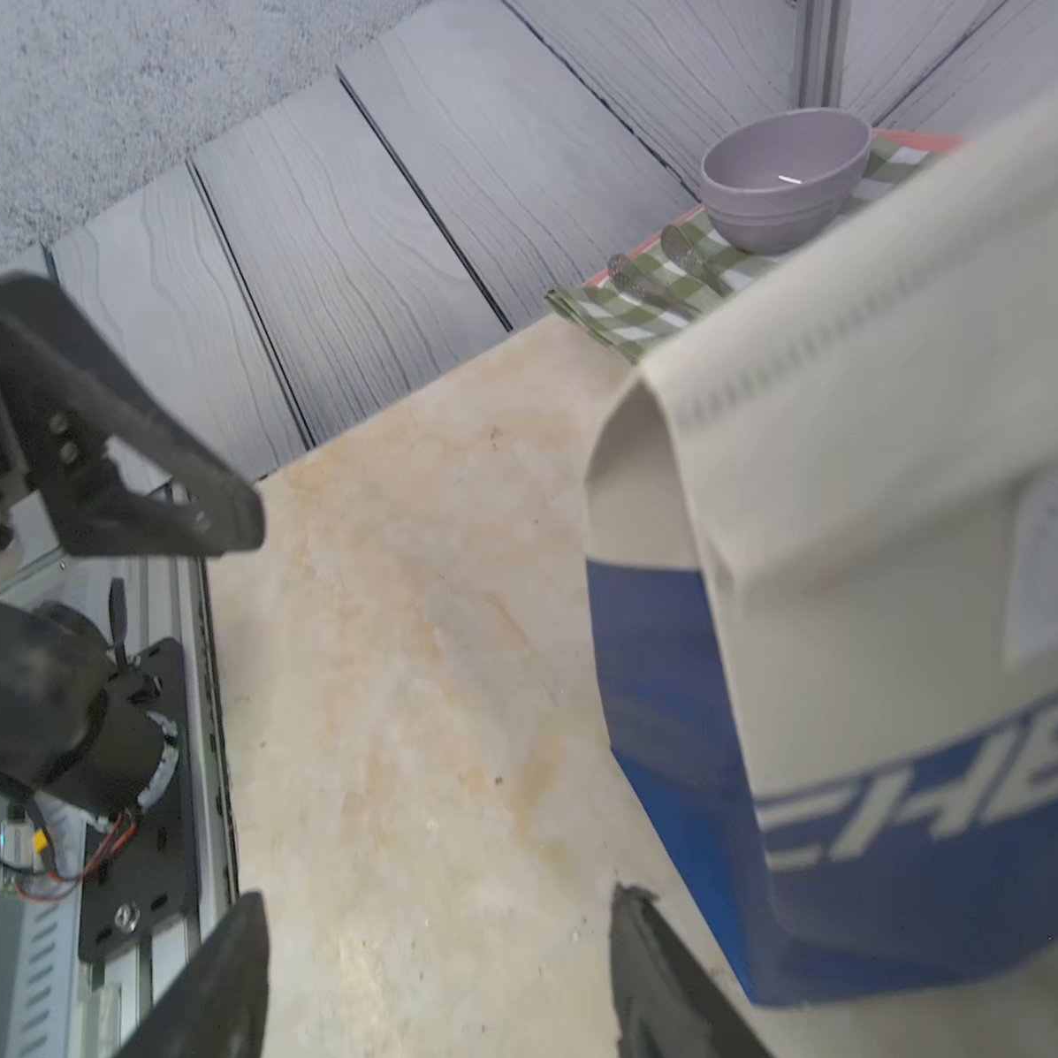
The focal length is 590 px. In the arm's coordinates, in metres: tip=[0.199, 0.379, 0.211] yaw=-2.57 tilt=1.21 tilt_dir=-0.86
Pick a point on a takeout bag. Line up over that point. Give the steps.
Takeout bag: pixel (909, 793)
Going straight down, the gripper lands at: (610, 1037)
Gap right in the image ~ 0.078 m
Gap up in the image ~ 0.018 m
Image right, in the arm's axes = (cos(yaw), sin(yaw)) = (cos(-2.57), sin(-2.57)) = (-0.841, -0.541)
Image up, in the arm's axes = (-sin(yaw), cos(yaw)) = (0.541, -0.841)
Move = gap right * image right + gap up * image up = 0.078 * (-0.841, -0.541) + 0.018 * (0.541, -0.841) = (-0.056, -0.057) m
Target = tip + move = (0.199, 0.379) + (-0.056, -0.057) = (0.143, 0.322) m
Length of the move = sqrt((-0.056)**2 + (-0.057)**2) = 0.080 m
Lined up to begin with (within 0.02 m)? 0.080 >= 0.02, so no
